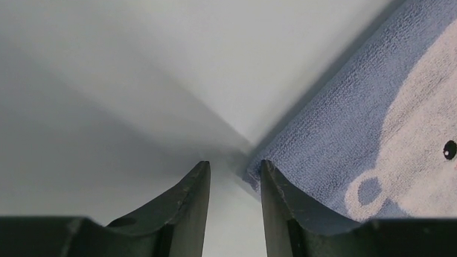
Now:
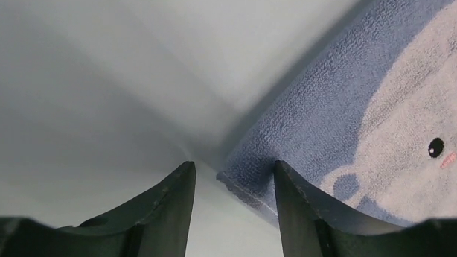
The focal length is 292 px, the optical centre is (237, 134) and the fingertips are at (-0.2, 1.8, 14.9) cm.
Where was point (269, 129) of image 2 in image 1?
[296, 138]
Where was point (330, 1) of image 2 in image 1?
[352, 18]
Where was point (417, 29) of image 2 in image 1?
[429, 43]
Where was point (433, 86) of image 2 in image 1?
[445, 93]
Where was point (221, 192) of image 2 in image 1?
[247, 194]
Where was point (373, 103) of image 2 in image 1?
[391, 110]
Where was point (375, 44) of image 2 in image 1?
[393, 57]
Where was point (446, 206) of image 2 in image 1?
out of view
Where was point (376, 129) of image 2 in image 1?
[395, 135]
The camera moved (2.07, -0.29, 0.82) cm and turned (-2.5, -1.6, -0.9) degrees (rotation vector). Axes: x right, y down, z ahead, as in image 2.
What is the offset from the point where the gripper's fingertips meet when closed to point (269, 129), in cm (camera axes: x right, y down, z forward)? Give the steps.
In image 1: (296, 138)
Lens distortion: small
With the camera's turn undone = (296, 138) rotated by (2.5, 1.6, 0.9) degrees = (305, 126)
Disparity in x = 305 - 269 = 36 px
Pixels from centre = 305 - 237 = 68 px
Depth = (focal length · move right - pixels from centre · move ahead) / disparity = (292 · 2.07 - 68 · 0.82) / 36 = (604.44 - 55.76) / 36 = 548.68 / 36 = 15.2 cm
Right of the camera = (x - centre x) · depth / focal length = (269 - 237) · 15.2 / 292 = 1.7 cm
Down from the camera = (y - centre y) · depth / focal length = (129 - 134) · 15.2 / 292 = -0.3 cm
From the fingertips = (right, down, depth) - fingertips = (1.7, -0.3, 15.2) - (-0.2, 1.8, 14.9) = (1.9, -2.1, 0.3) cm
Between the fingers? no
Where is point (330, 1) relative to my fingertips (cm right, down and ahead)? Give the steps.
In image 1: (352, 18)
Lens distortion: small
With the camera's turn undone = (352, 18) rotated by (2.5, 1.6, 0.9) degrees = (366, 3)
Disparity in x = 366 - 330 = 36 px
Pixels from centre = 366 - 237 = 129 px
Depth = (focal length · move right - pixels from centre · move ahead) / disparity = (292 · 2.07 - 129 · 0.82) / 36 = (604.44 - 105.78) / 36 = 498.66 / 36 = 13.9 cm
Right of the camera = (x - centre x) · depth / focal length = (330 - 237) · 13.9 / 292 = 4.4 cm
Down from the camera = (y - centre y) · depth / focal length = (1 - 134) · 13.9 / 292 = -6.3 cm
From the fingertips = (right, down, depth) - fingertips = (4.4, -6.3, 13.9) - (-0.2, 1.8, 14.9) = (4.6, -8.1, -1.0) cm
Between the fingers? no
